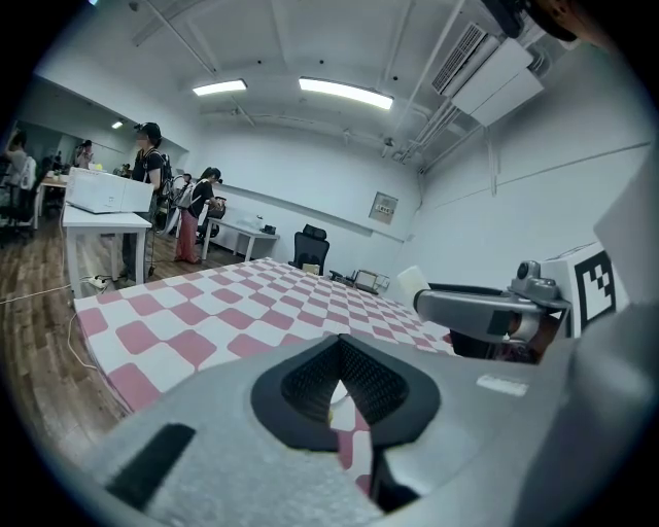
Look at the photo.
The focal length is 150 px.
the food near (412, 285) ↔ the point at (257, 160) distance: 384 centimeters
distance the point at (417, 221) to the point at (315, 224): 199 centimeters
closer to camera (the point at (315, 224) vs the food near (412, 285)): The food near (412, 285)
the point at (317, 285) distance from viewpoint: 84 centimeters
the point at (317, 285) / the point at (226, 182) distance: 362 centimeters
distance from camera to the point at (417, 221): 273 centimeters
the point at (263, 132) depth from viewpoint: 270 centimeters
